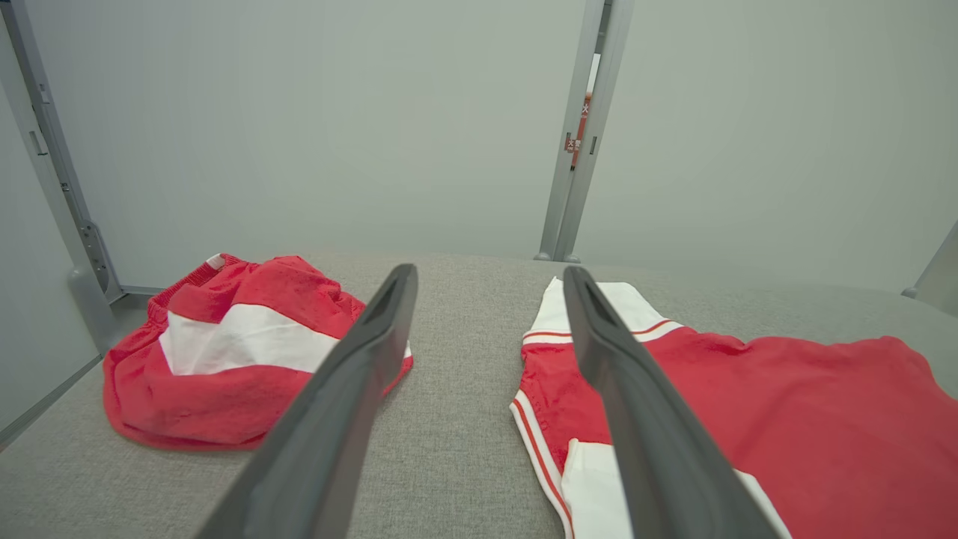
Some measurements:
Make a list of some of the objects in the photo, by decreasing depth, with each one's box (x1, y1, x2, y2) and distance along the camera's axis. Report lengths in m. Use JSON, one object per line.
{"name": "red and white jacket", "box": [510, 279, 958, 539], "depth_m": 0.261}
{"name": "red and white jacket", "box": [103, 255, 364, 451], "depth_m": 0.213}

